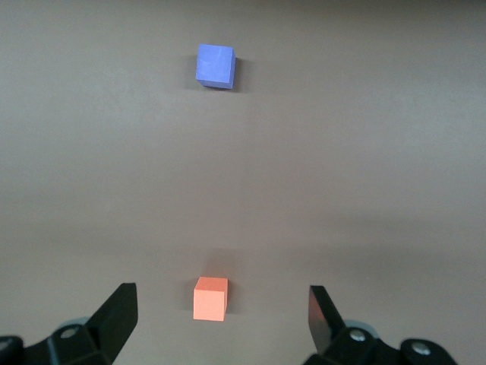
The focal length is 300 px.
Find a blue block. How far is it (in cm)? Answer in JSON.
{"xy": [216, 60], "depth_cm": 50.7}
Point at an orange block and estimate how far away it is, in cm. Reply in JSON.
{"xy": [211, 289], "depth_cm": 58.3}
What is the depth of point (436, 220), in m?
0.586
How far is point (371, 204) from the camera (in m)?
0.587
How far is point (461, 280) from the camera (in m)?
0.602
